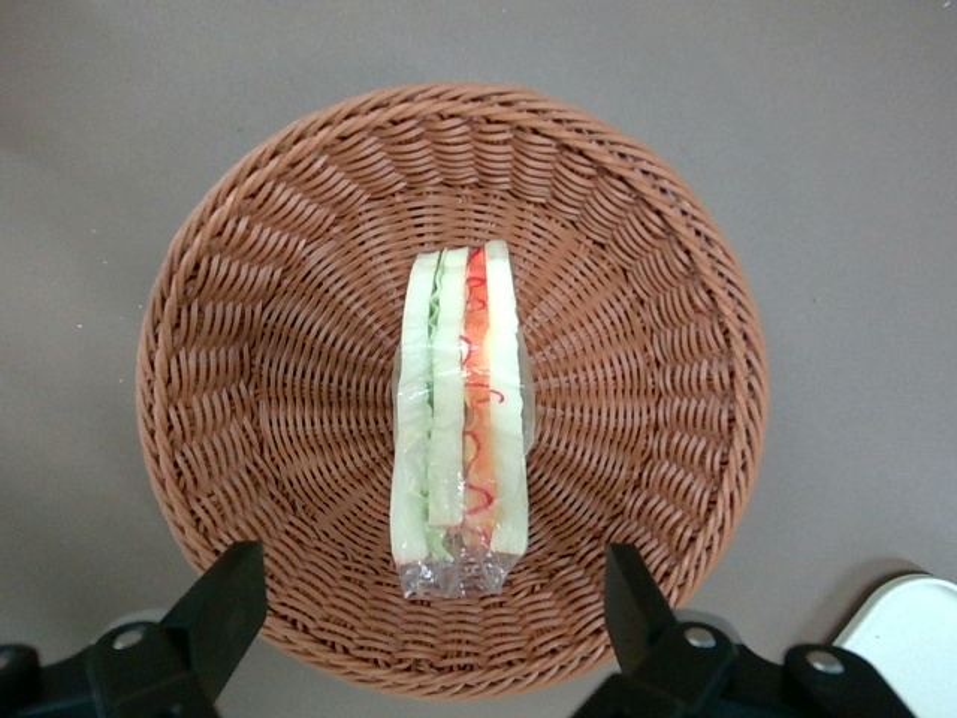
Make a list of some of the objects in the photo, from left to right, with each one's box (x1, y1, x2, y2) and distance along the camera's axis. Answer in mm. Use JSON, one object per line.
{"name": "brown wicker basket", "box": [138, 84, 766, 697], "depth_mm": 307}
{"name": "wrapped sandwich", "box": [390, 241, 534, 597], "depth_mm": 225}
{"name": "white plastic object", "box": [834, 574, 957, 718], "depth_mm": 344}

